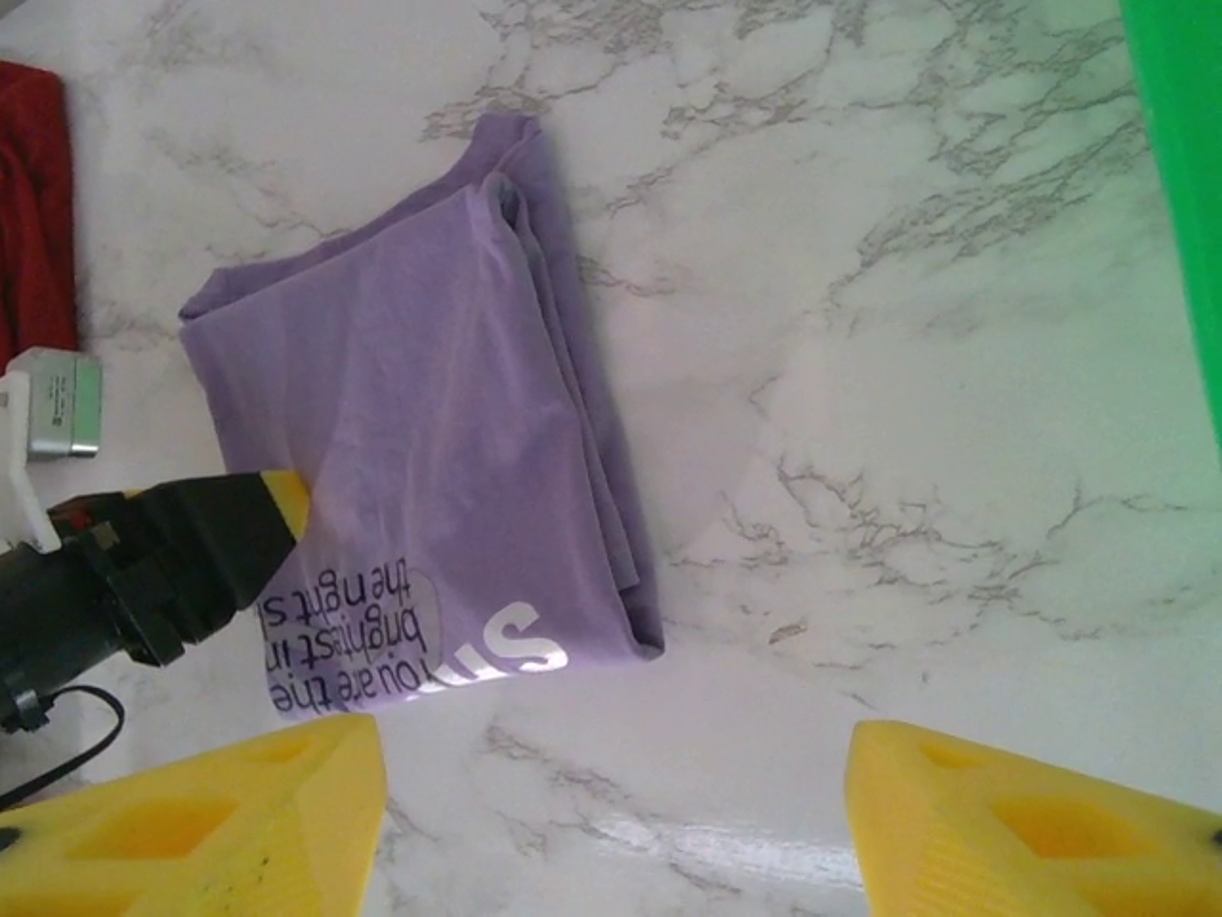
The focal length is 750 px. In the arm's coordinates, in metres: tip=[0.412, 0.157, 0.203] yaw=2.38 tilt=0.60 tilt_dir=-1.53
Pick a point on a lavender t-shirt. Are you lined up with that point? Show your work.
Lavender t-shirt: at (442, 442)
Spot straight below the gripper: (859, 555)
Gap right in the picture ≈ -0.160 m
Gap up in the picture ≈ 0.039 m
Picture right, in the arm's axes = (cos(yaw), sin(yaw)) = (cos(2.38), sin(2.38)) = (-0.724, 0.690)
Picture up, in the arm's axes = (-sin(yaw), cos(yaw)) = (-0.690, -0.724)
Move = gap right × picture right + gap up × picture up = -0.160 × (-0.724, 0.690) + 0.039 × (-0.690, -0.724) = (0.089, -0.139) m
Target = tip + move = (0.412, 0.157) + (0.089, -0.139) = (0.501, 0.018) m
Length of the move = √(0.089² + (-0.139)²) = 0.165 m
Lined up (within 0.02 m)? 0.165 ≥ 0.02, so no
